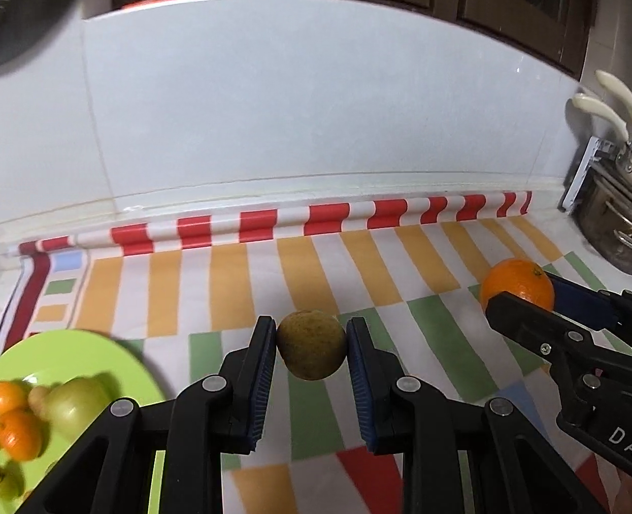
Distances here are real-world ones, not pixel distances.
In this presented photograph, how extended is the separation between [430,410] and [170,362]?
21.1 centimetres

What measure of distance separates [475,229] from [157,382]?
407 millimetres

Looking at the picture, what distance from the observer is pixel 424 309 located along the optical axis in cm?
28.0

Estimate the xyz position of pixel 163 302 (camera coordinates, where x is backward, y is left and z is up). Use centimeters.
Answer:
(-25.9, 13.9, -4.3)

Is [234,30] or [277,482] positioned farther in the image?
[234,30]

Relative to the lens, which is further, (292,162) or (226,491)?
(292,162)

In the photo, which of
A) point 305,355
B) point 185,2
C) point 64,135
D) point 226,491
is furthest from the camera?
point 64,135

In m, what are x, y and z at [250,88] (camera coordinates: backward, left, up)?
(-0.245, 0.058, 0.150)

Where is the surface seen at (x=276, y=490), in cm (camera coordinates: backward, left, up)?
(-15.7, 2.4, -14.9)

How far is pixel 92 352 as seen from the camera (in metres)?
0.192

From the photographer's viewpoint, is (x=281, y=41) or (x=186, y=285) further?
(x=186, y=285)

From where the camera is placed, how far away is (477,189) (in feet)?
1.263

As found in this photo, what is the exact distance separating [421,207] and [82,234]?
0.384 meters

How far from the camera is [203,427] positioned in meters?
0.062

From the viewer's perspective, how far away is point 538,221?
1.362ft

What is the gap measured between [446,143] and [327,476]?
36.2cm

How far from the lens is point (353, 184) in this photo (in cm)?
34.5

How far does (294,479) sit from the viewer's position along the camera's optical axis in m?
0.164

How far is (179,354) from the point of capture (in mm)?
224

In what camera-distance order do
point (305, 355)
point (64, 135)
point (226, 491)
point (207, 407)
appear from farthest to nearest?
point (64, 135) → point (226, 491) → point (305, 355) → point (207, 407)

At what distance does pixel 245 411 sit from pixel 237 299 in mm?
206

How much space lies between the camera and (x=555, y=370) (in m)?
0.087

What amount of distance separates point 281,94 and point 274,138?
45mm
